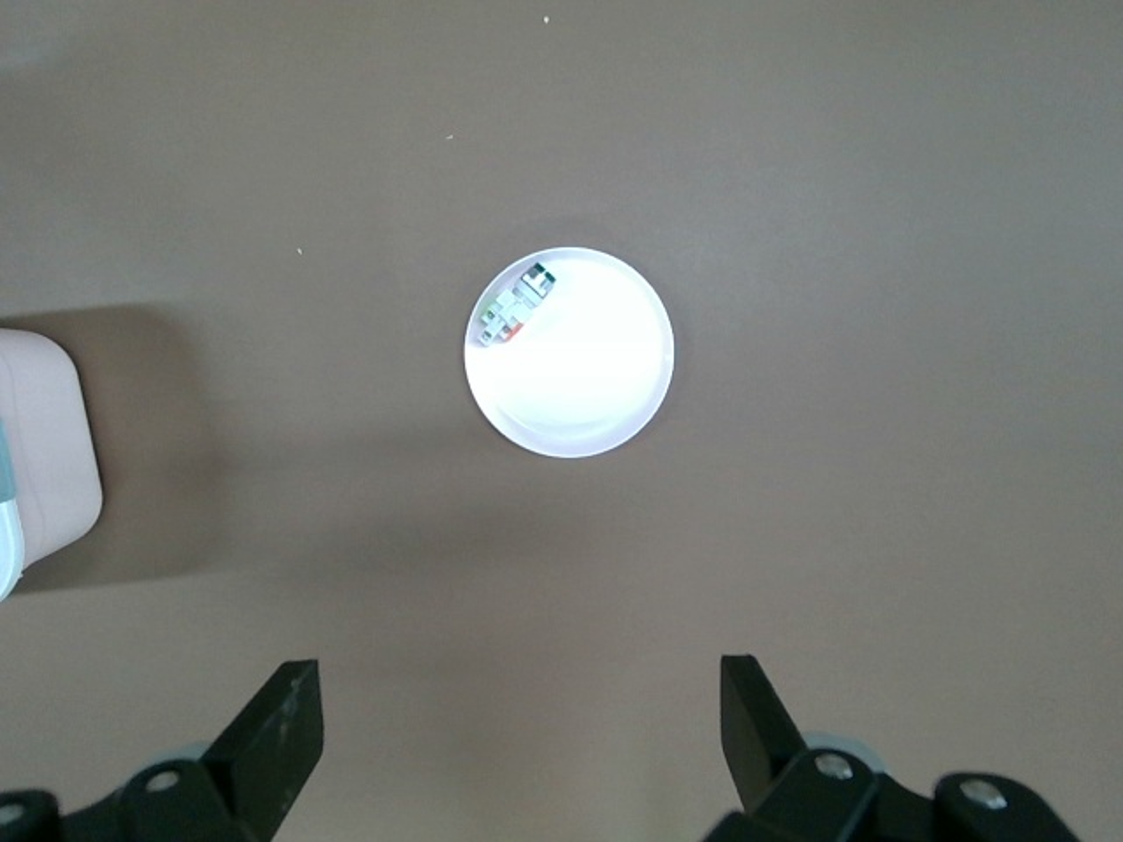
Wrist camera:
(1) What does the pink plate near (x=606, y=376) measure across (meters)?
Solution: ~0.185 meters
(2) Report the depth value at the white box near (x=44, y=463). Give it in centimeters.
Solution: ~54.3 centimeters
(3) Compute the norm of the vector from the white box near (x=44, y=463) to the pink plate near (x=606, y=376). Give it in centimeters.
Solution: ~46.8 centimeters
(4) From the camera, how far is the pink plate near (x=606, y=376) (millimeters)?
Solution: ~610 millimeters
